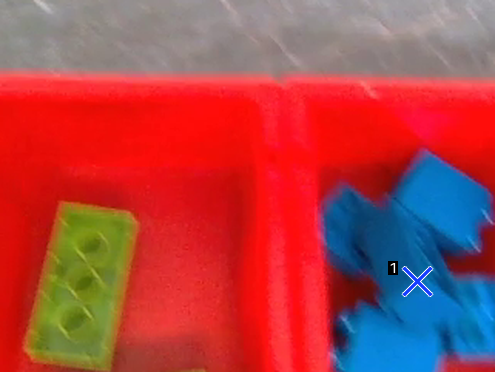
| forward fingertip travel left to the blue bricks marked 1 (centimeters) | 11.7 |
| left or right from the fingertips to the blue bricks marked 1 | right |
